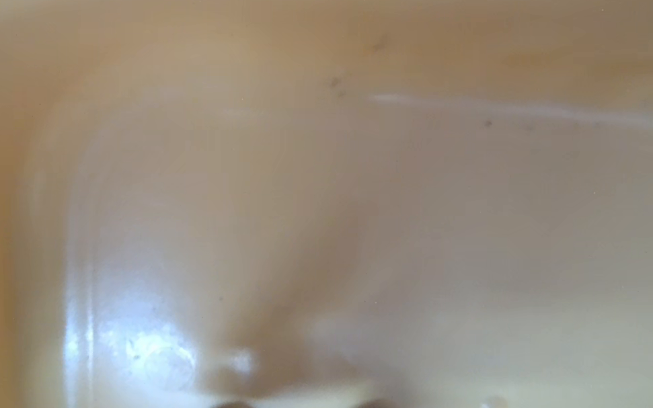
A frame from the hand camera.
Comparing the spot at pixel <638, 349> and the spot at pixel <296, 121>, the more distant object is the spot at pixel <638, 349>.
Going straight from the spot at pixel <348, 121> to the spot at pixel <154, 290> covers 2.1in.
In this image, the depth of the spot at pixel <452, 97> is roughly 3.7in.
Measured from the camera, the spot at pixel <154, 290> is 3.7in away.
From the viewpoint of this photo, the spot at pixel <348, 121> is 3.6in away.
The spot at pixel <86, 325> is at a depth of 3.7in.
